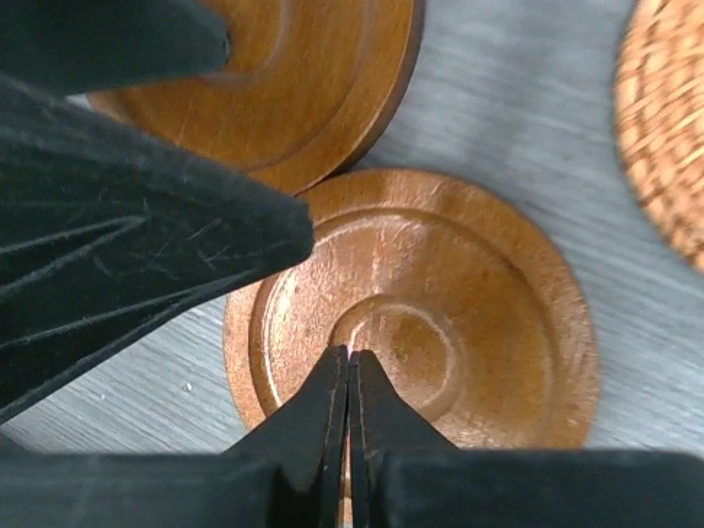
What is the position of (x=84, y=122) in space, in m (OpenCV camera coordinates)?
(-0.038, -0.020, 0.081)

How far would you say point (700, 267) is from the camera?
0.435 feet

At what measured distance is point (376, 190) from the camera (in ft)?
0.494

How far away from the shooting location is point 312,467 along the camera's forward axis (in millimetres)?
71

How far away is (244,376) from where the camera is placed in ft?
0.574

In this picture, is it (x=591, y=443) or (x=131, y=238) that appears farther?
(x=591, y=443)

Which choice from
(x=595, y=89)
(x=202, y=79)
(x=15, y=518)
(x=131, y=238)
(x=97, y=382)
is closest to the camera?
(x=15, y=518)

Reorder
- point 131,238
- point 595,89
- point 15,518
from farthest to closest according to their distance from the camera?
1. point 595,89
2. point 131,238
3. point 15,518

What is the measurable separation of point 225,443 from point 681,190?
157mm

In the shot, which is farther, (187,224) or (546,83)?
(546,83)

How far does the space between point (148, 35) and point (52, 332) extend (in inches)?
3.45

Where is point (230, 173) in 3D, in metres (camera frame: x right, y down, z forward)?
(-0.021, -0.016, 0.099)

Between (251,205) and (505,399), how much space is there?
0.293 feet

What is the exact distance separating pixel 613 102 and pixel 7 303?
5.27 inches

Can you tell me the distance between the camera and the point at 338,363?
0.128 meters

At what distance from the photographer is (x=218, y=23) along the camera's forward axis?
15.6 cm

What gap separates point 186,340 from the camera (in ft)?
0.634

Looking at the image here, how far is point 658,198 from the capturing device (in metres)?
0.134

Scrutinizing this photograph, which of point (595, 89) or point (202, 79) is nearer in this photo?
point (595, 89)

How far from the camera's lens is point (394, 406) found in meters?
0.099

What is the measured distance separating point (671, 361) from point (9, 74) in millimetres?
182

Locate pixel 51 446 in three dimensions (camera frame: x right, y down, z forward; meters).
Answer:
(-0.121, 0.073, 0.225)

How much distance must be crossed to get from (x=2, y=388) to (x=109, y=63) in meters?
0.093
